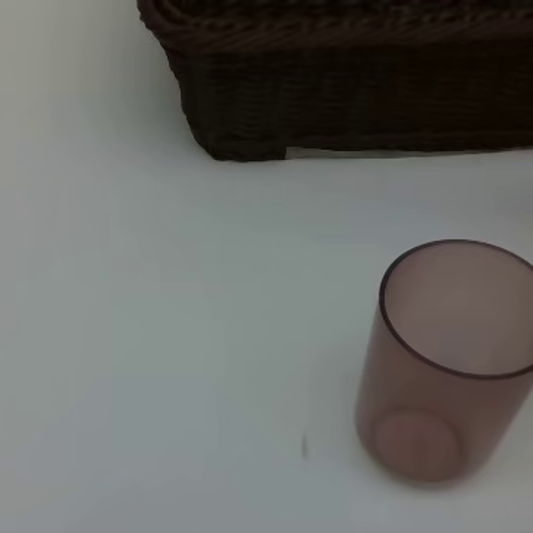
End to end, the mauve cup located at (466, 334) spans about ten centimetres.
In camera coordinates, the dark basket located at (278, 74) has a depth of forty-seven centimetres.
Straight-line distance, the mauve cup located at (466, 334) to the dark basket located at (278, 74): eighteen centimetres.
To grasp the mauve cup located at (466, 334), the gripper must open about six centimetres.
